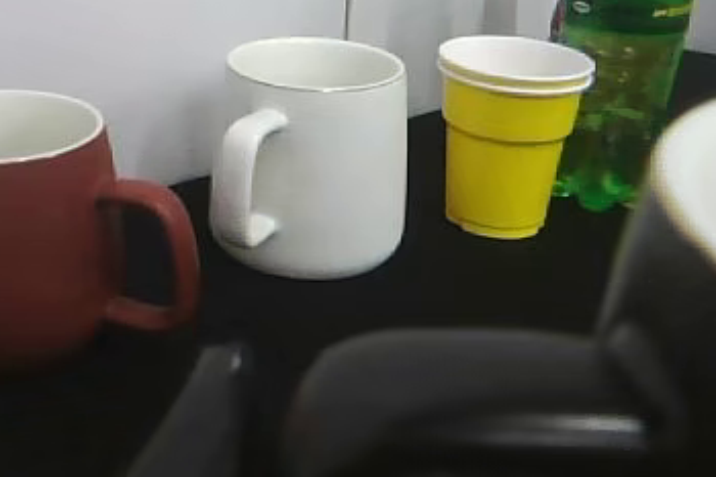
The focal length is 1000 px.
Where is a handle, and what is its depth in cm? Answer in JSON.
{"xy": [242, 226], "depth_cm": 41.0}
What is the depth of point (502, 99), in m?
0.45
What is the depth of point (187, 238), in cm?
35.4
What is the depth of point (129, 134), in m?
0.49
